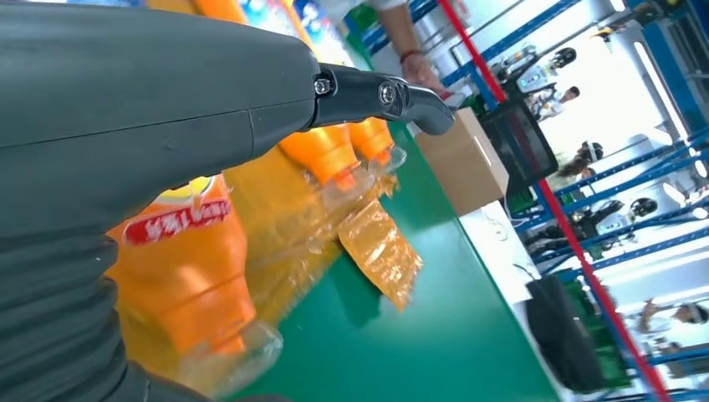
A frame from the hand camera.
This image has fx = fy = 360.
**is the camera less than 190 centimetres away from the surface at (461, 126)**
yep

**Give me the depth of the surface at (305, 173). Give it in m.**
approximately 0.450 metres

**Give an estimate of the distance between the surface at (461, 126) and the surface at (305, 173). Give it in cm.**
approximately 51.6 centimetres

